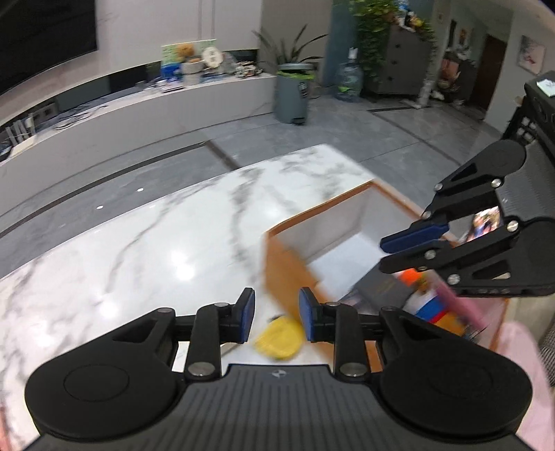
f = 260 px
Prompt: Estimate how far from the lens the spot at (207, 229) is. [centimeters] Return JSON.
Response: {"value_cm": 45}

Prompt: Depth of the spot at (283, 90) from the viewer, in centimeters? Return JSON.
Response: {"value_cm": 165}

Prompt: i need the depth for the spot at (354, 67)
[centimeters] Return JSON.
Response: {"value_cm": 212}

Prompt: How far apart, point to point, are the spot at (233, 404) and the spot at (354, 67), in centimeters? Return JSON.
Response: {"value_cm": 277}

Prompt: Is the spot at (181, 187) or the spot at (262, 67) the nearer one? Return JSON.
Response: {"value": "spot at (181, 187)"}

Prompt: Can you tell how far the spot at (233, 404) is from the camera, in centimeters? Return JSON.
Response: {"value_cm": 5}

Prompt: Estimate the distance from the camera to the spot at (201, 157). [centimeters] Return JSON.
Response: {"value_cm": 139}

